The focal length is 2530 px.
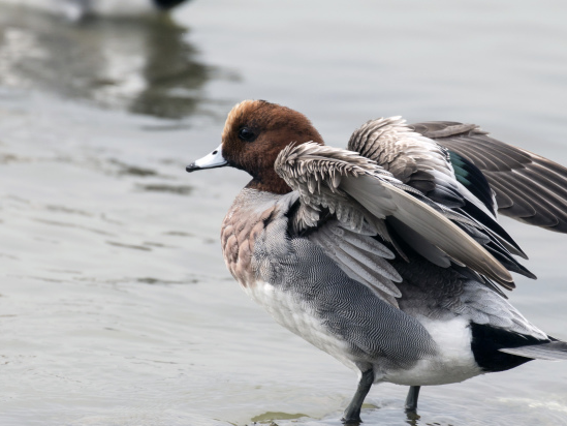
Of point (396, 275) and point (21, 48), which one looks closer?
point (396, 275)

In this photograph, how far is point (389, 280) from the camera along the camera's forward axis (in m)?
7.95

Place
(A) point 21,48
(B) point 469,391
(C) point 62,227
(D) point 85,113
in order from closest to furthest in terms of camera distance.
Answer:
(B) point 469,391 < (C) point 62,227 < (D) point 85,113 < (A) point 21,48

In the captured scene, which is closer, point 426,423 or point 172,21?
point 426,423

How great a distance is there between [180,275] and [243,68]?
6.08 meters

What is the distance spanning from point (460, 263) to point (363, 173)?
740 millimetres

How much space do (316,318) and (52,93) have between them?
706 cm

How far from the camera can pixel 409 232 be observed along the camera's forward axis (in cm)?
772

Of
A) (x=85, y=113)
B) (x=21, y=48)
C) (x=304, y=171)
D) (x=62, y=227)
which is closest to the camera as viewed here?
(x=304, y=171)

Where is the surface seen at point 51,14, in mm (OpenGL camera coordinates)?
(-1742, 1483, -18960)

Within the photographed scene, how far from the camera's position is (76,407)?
8.09 meters

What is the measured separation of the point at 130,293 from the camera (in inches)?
389

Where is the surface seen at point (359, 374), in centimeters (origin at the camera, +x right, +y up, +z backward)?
(27, -58, -903)

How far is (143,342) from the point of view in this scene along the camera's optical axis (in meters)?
9.12

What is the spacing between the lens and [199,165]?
30.0 ft

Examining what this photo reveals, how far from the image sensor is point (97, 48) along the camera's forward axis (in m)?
17.4

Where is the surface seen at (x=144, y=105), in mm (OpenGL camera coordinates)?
(-818, 627, -14851)

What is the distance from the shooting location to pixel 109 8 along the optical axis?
18.7 metres

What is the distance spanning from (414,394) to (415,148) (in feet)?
2.82

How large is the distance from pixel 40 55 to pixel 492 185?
8.37 metres

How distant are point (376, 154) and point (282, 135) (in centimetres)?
63

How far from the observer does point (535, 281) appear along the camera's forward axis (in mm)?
10728
